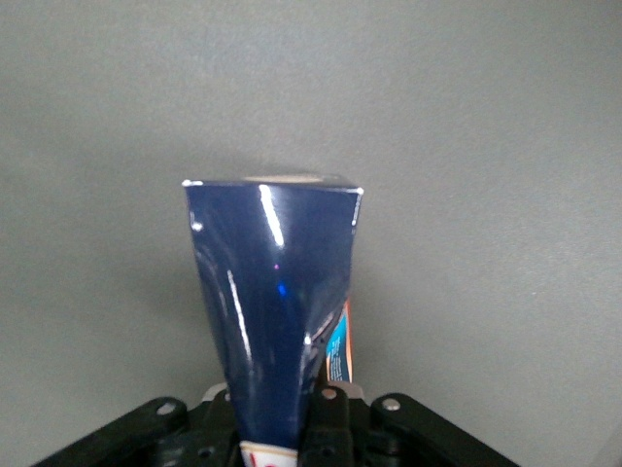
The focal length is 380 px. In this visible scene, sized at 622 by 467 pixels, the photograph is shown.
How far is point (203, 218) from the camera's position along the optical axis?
0.096m

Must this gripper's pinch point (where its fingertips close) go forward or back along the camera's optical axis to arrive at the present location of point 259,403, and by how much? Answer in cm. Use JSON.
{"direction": "back", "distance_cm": 6.8}

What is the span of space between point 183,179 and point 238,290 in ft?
0.386

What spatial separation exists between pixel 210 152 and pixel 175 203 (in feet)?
0.108

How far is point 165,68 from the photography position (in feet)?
0.609

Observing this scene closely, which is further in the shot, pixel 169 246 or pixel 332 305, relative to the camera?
pixel 169 246

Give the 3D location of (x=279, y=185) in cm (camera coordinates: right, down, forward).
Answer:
(-0.9, -1.4, 9.8)

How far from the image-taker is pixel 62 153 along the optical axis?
0.630 feet

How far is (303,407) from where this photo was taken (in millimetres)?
99

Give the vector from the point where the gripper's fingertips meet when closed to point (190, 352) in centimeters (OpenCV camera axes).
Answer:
(-5.8, 1.3, 5.1)

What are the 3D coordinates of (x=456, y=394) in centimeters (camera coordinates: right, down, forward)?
(8.3, 9.1, 22.0)

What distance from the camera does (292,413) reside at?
0.097m

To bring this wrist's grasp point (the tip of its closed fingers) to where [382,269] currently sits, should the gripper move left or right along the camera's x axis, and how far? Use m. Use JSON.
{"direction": "right", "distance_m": 0.050}

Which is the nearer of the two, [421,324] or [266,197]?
[266,197]

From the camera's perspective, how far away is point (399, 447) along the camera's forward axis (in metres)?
0.100

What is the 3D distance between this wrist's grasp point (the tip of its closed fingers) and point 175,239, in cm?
8.9

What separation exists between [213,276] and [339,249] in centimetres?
3.5

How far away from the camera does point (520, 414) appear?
8.75 inches

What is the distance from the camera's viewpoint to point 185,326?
0.692 feet

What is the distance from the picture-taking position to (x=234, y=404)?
101 mm

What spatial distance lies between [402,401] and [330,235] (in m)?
0.052

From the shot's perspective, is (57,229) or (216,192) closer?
(216,192)

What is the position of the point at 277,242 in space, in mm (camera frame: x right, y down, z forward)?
(-9, 1, 97)

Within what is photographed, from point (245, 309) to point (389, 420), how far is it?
4.9 cm

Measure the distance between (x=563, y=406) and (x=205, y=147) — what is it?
252 mm
